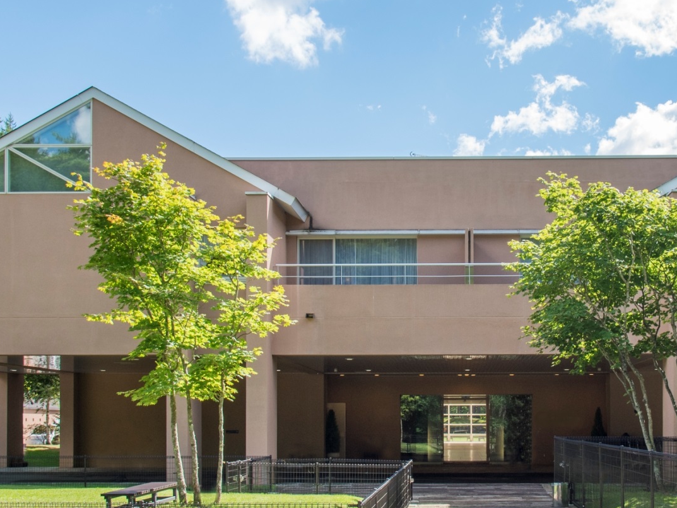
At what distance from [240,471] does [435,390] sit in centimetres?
1435

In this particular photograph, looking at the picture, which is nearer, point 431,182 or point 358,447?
point 431,182

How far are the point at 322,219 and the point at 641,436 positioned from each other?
1410 cm

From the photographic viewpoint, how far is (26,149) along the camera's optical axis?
79.7ft

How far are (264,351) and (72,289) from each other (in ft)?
17.9

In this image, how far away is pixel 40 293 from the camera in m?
23.9

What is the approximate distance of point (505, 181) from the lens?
89.0 ft

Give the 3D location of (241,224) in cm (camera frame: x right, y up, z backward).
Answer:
(-256, 78, -2366)

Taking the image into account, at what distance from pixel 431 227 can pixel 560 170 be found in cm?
449

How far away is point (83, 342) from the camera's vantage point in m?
23.7

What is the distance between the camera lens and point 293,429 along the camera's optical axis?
3224cm

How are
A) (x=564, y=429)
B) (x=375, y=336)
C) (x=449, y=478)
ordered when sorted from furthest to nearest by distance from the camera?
1. (x=564, y=429)
2. (x=449, y=478)
3. (x=375, y=336)

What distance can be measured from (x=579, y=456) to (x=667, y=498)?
364cm

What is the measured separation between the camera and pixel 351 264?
2490 cm

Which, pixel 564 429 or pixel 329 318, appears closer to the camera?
pixel 329 318

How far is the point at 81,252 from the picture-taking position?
2373 cm

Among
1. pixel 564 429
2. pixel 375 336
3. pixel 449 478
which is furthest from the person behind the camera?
pixel 564 429

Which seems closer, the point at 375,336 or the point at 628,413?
the point at 375,336

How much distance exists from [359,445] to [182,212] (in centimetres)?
2005

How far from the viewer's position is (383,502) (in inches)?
509

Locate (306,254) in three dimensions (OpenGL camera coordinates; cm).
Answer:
(-95, 0, -2701)

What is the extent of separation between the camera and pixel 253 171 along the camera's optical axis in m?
28.4

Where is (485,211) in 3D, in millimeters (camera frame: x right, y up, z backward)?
(4688, 1349, -27082)
